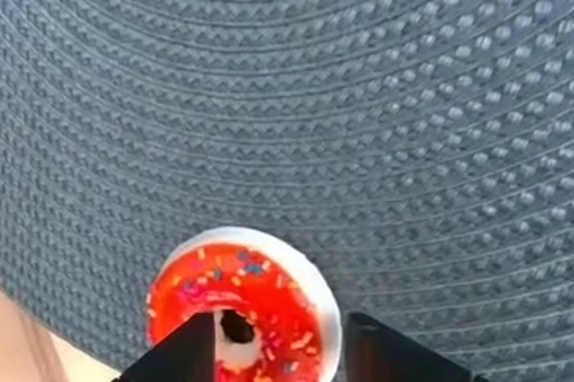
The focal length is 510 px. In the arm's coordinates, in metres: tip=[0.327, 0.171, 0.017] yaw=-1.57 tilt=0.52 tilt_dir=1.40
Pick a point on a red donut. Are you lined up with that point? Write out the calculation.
Red donut: pixel (266, 301)
Going straight down, the gripper lands at: (285, 332)
Error right in the picture ≈ -0.004 m
Error up in the picture ≈ 0.007 m
Picture right, in the arm's axes = (cos(yaw), sin(yaw)) = (cos(-1.57), sin(-1.57)) = (0.001, -1.000)
Picture up, in the arm's axes = (-sin(yaw), cos(yaw)) = (1.000, 0.001)
Move = error right * picture right + error up * picture up = -0.004 * (0.001, -1.000) + 0.007 * (1.000, 0.001) = (0.007, 0.004) m
Target = tip + move = (0.327, 0.171) + (0.007, 0.004) = (0.334, 0.175) m
Length of the move = sqrt(0.007^2 + 0.004^2) = 0.008 m
Lined up (within 0.02 m)? 0.008 < 0.02, so yes
